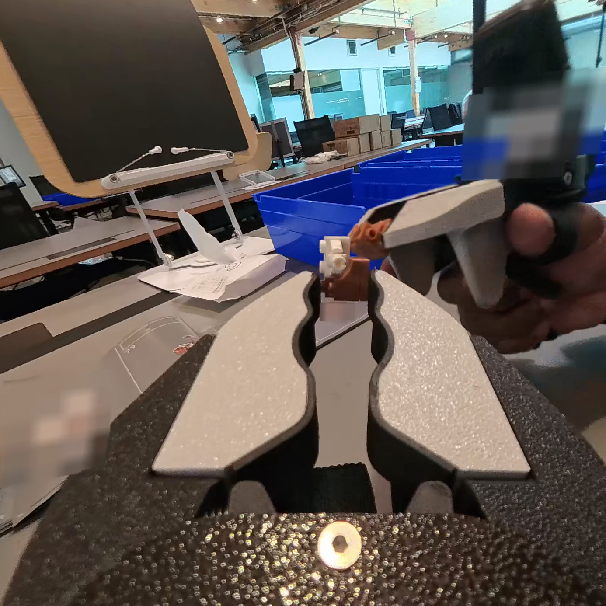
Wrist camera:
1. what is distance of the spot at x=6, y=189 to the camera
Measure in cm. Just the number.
234.9
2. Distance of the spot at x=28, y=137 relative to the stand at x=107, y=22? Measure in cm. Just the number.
22.1
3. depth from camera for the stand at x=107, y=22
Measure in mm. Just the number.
579
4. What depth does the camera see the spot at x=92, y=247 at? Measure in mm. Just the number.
1636
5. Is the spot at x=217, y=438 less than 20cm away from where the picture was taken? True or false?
True.
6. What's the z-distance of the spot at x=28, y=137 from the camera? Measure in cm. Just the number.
53.3
